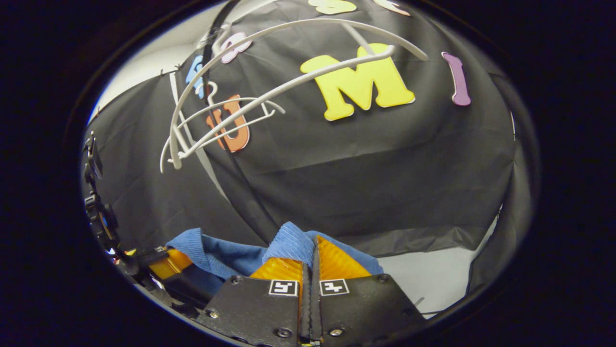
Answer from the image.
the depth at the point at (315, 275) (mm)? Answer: About 76 mm.
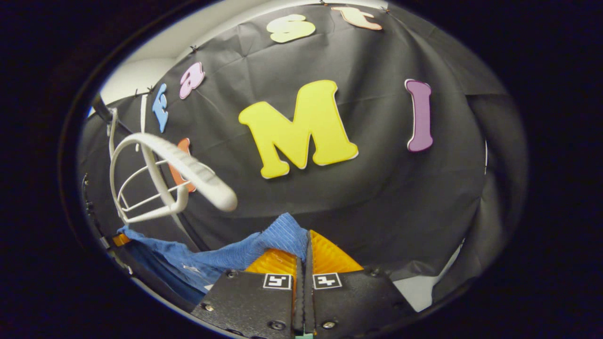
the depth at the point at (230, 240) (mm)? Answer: About 729 mm.
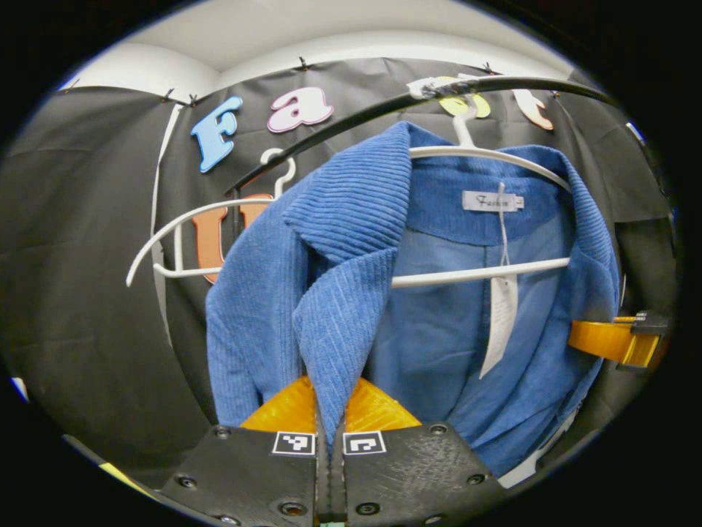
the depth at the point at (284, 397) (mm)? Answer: About 91 mm.
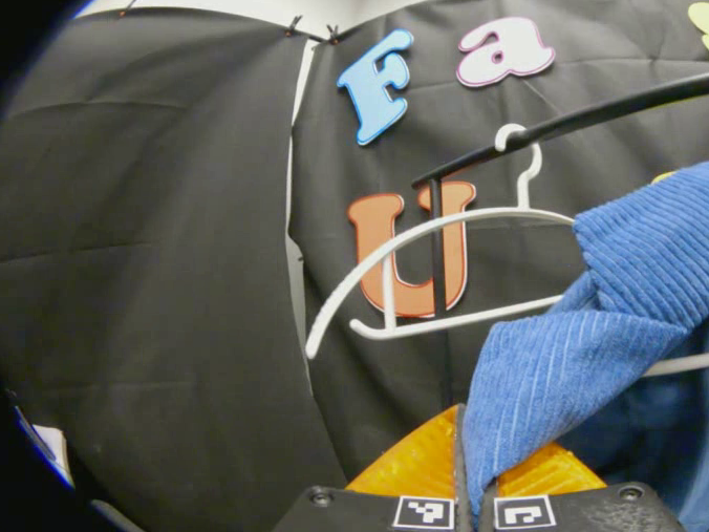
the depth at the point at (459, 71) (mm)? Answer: About 539 mm.
